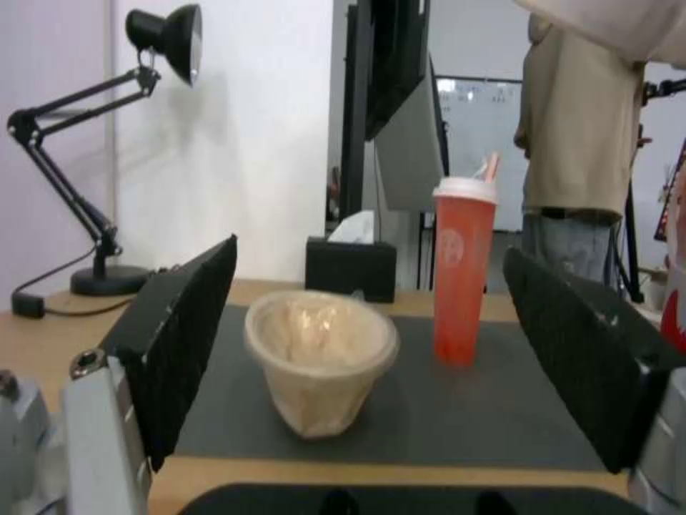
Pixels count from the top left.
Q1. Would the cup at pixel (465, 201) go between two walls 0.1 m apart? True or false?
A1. true

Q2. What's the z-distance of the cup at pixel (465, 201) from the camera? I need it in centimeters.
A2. 43.7

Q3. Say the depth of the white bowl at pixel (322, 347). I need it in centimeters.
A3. 41.8

